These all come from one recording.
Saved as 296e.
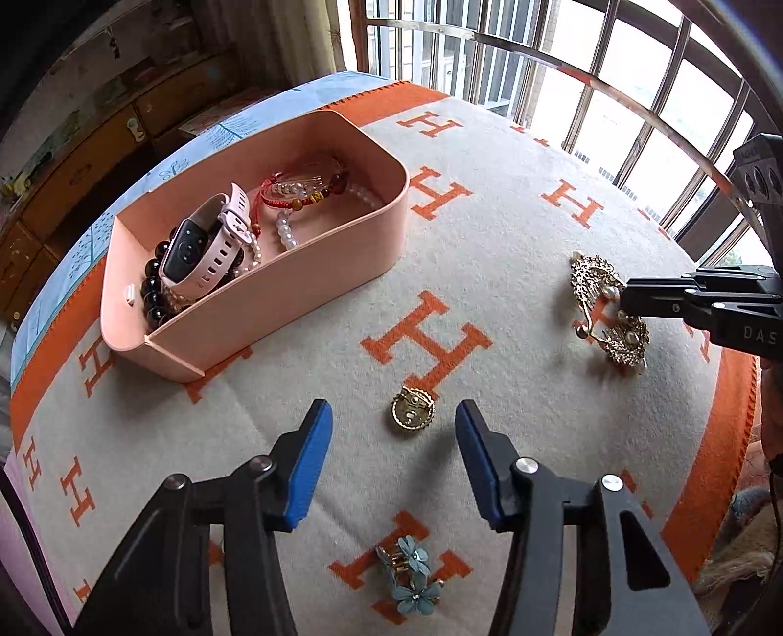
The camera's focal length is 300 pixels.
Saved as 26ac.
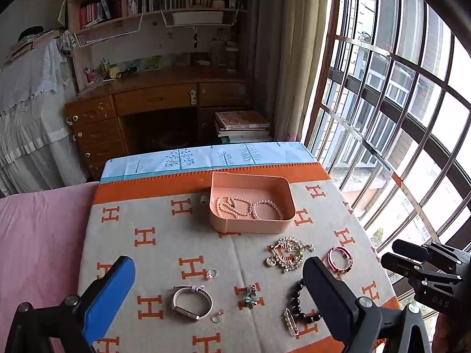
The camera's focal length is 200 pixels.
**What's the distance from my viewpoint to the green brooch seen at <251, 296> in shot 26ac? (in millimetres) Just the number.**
311

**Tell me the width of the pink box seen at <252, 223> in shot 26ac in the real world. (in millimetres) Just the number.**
186

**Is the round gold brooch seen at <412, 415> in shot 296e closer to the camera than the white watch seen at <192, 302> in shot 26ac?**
yes

